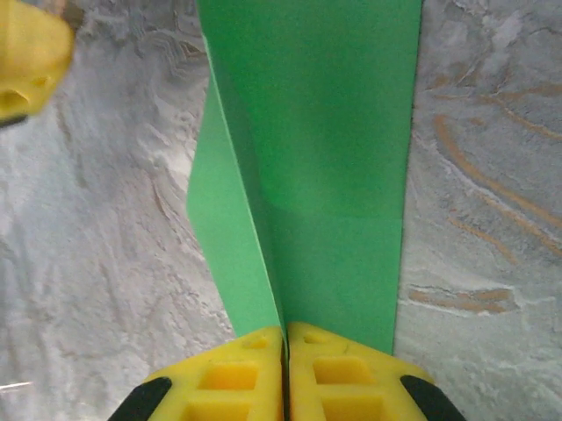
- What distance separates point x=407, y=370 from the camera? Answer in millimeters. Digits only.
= 65
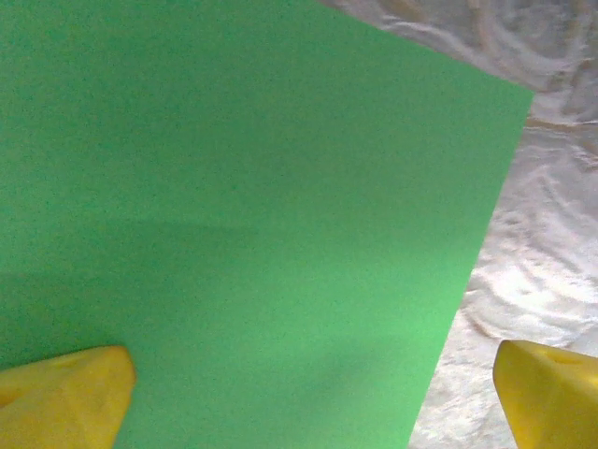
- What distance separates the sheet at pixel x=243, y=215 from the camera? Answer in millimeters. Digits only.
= 92
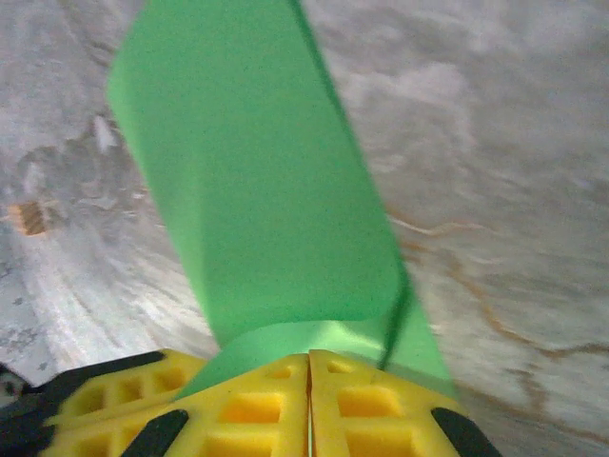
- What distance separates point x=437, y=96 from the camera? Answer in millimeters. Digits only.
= 65
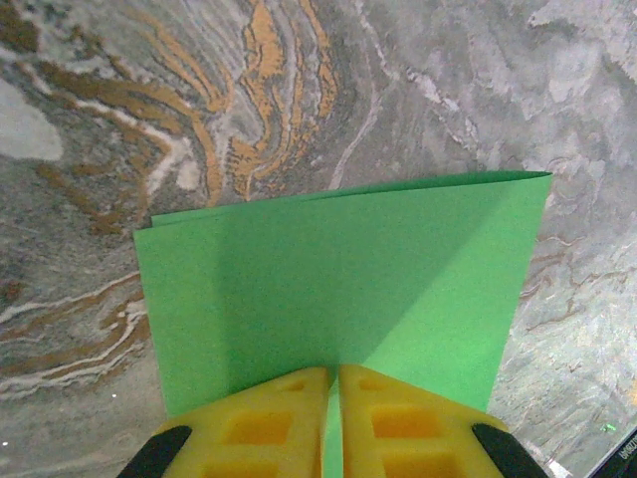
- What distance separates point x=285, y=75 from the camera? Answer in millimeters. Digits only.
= 63
